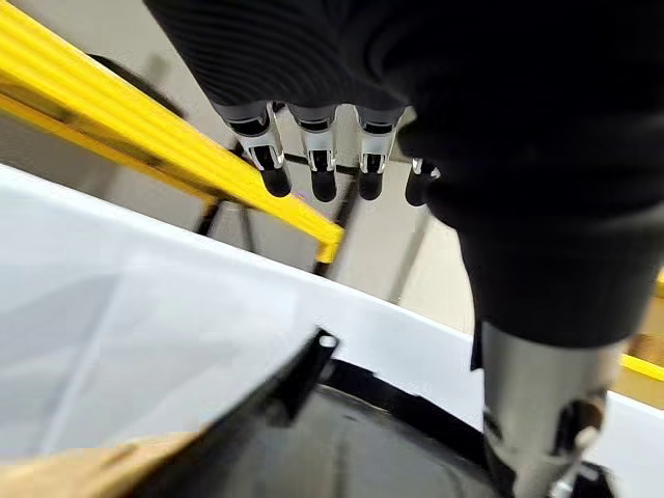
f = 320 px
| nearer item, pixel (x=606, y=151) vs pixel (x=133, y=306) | Pixel (x=606, y=151). |
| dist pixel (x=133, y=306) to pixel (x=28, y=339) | 6.4 cm. |
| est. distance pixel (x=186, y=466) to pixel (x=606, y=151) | 11.9 cm. |
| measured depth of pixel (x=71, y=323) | 23.0 cm. |
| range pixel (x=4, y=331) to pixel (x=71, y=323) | 3.5 cm. |
